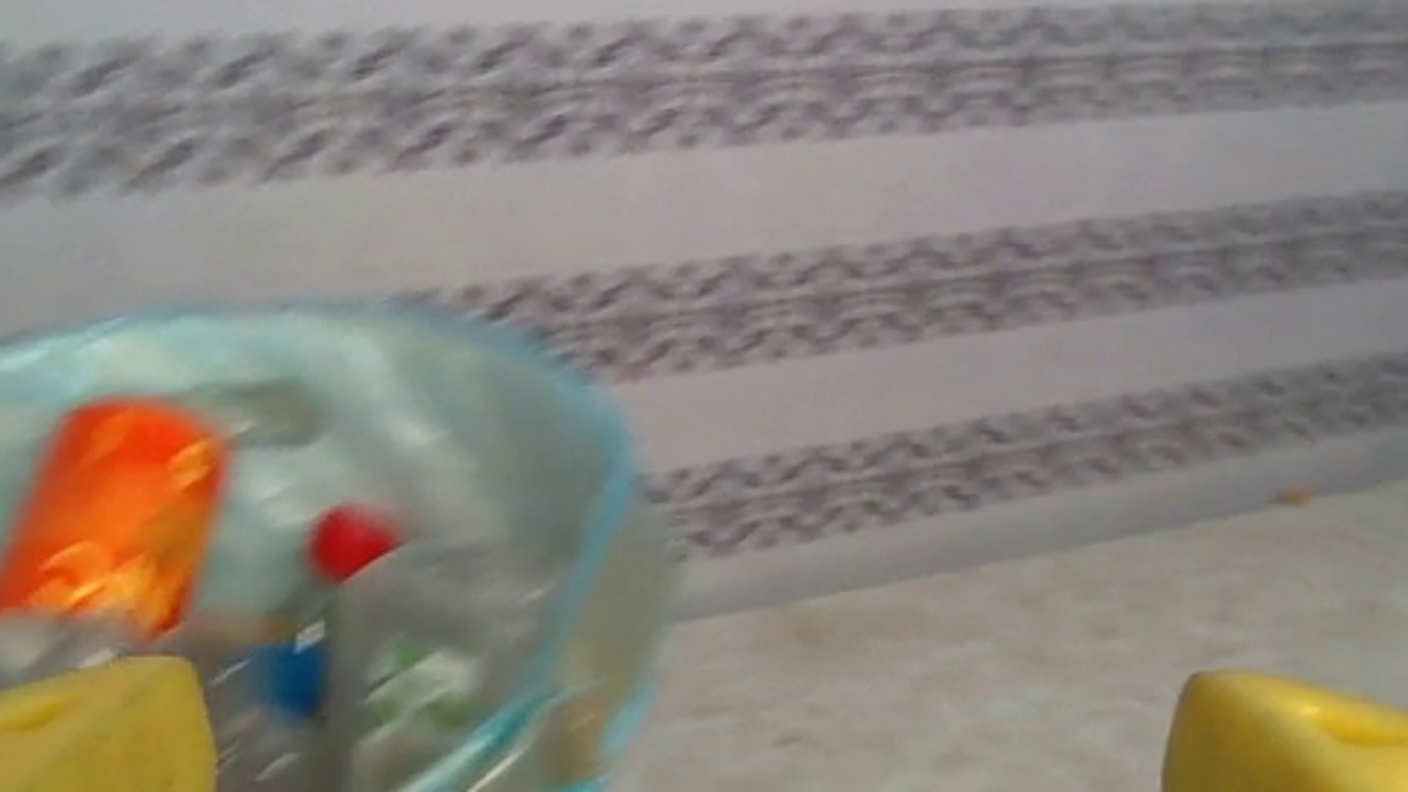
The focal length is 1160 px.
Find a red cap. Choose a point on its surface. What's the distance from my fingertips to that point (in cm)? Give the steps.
Where the fingertips would meet: at (688, 724), depth ≈ 9.4 cm
Red cap: at (354, 534), depth ≈ 42.3 cm
Forward = object depth − fingertip depth = 42.3 − 9.4 = 32.9 cm
Right of the fingertips ≈ -11.9 cm
Down from the fingertips ≈ 5.1 cm
Total distance = √(forward² + right² + down²) = √(32.9² + (-11.9)² + 5.1²) = 35.4 cm
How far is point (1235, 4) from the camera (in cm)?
70.2
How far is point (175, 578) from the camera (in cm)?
36.1
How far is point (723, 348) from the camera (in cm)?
67.7
